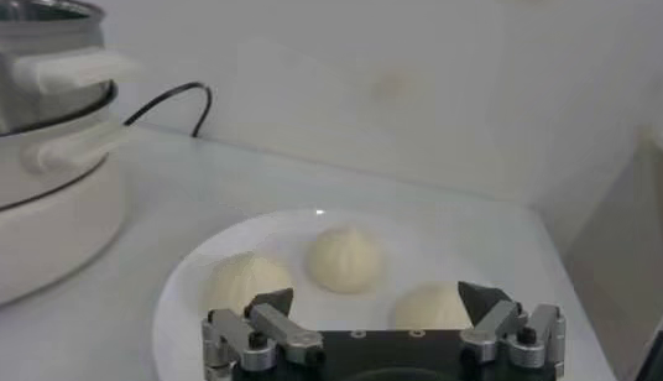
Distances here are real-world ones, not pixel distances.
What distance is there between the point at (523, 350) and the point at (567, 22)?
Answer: 52.7 centimeters
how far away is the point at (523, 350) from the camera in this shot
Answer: 14.3 centimeters
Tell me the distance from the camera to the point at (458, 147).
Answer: 61.9 centimeters
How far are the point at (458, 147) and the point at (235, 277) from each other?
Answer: 41.0 centimeters
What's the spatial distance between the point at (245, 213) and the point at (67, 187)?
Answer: 20.2 centimeters
